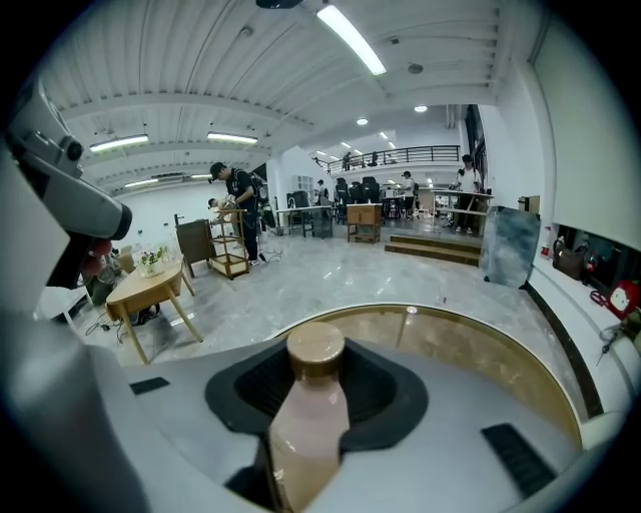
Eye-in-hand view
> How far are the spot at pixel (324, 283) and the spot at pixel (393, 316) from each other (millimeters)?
1114
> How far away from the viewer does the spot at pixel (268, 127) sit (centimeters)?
275.0
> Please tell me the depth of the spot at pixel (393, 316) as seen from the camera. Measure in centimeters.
33.9
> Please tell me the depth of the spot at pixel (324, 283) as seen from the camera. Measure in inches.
56.7
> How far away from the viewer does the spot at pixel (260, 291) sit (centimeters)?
135.7
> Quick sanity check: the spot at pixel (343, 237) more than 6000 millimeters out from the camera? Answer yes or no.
no
